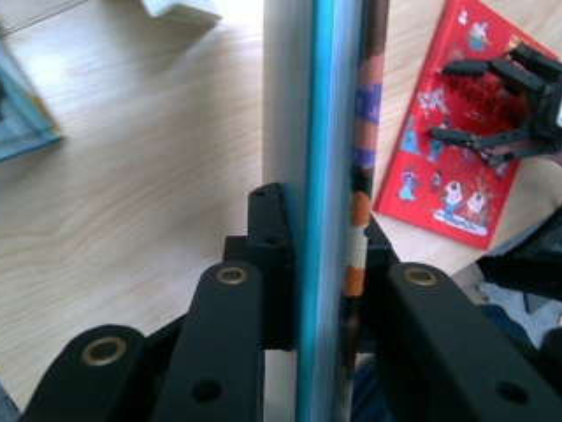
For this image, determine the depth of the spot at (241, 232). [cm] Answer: 36.4 cm
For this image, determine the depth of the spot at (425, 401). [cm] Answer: 6.2 cm
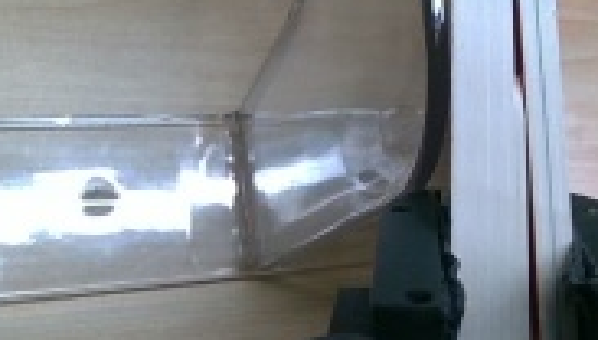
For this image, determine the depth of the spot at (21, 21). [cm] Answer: 20.9 cm
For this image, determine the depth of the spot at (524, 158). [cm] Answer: 9.7 cm
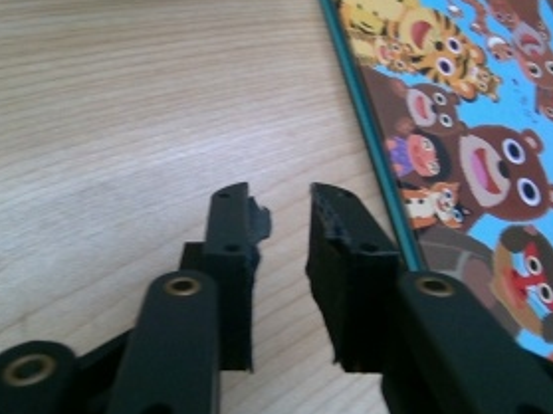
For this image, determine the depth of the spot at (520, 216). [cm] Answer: 18.0 cm
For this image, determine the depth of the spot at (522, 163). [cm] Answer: 19.2 cm
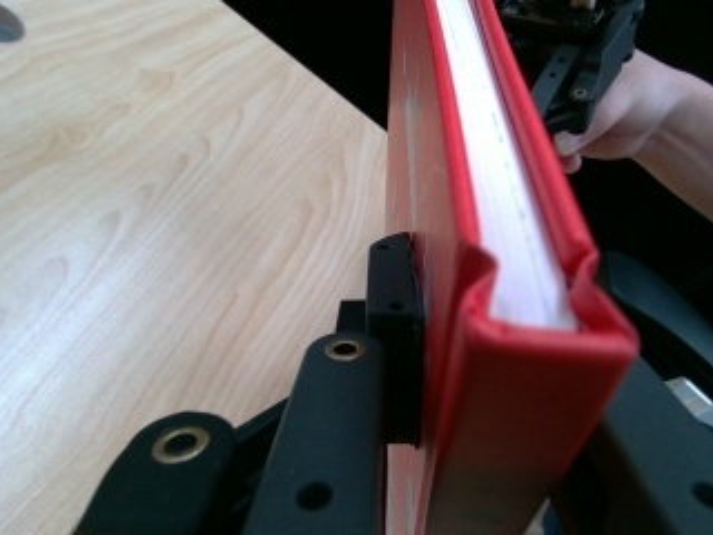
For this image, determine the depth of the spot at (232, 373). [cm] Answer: 31.5 cm
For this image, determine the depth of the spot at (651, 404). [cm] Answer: 6.0 cm
